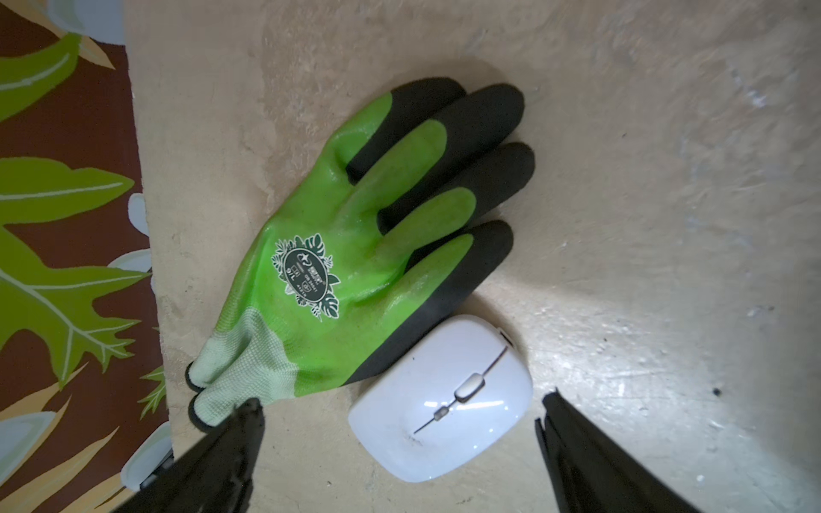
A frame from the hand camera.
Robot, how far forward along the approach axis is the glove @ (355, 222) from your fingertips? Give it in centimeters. 6.2
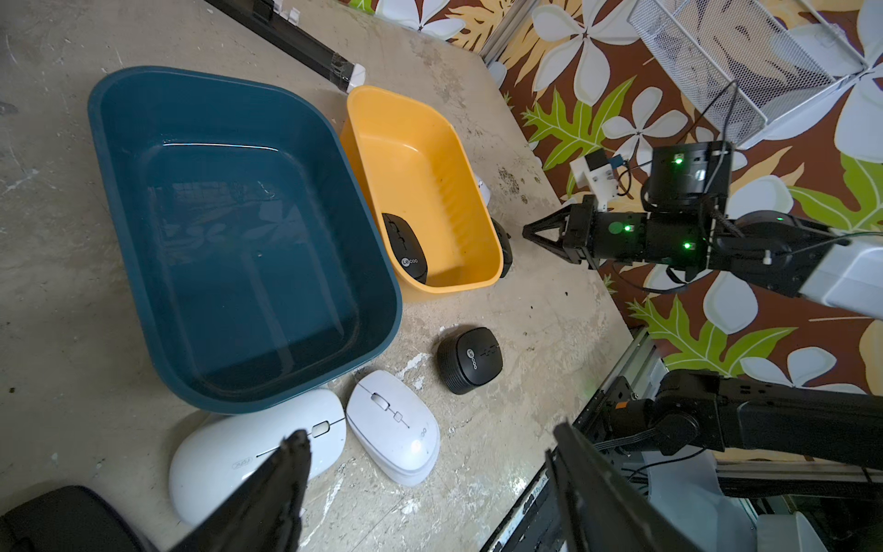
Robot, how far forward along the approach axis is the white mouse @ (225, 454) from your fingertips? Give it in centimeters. 6.3
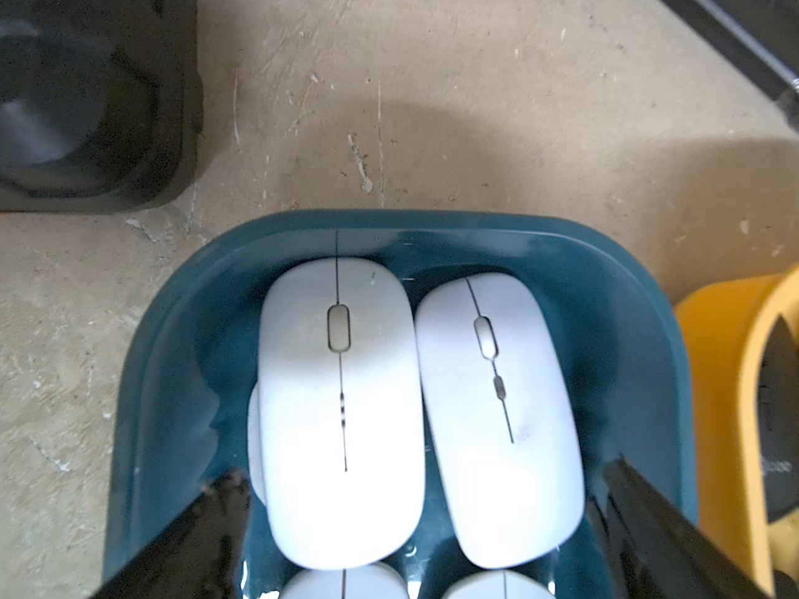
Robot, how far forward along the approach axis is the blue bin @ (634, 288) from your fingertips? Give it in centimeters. 5.3
